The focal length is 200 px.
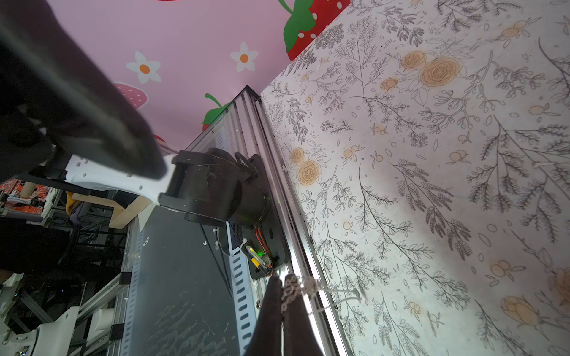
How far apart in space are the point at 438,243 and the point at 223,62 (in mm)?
494

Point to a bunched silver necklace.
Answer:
[308,285]

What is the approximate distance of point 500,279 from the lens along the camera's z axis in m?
0.164

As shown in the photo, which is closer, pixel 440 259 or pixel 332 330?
pixel 440 259

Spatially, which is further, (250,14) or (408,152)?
(250,14)

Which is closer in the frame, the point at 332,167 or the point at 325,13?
the point at 332,167

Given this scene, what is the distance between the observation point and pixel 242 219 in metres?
0.308

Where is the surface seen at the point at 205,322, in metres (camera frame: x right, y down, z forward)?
(-0.125, 0.230, 0.330)

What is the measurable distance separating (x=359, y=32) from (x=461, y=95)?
0.675ft

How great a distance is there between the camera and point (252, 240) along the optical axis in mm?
320

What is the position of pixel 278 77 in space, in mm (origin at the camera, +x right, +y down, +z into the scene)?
(-6, -203, 450)

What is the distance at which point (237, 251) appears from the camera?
0.343 m

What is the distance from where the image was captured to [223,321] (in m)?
0.310

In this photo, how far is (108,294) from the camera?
55.6 cm

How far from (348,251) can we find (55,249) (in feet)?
8.996

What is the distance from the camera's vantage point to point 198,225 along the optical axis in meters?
0.434

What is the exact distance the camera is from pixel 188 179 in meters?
0.228

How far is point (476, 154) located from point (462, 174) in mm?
23
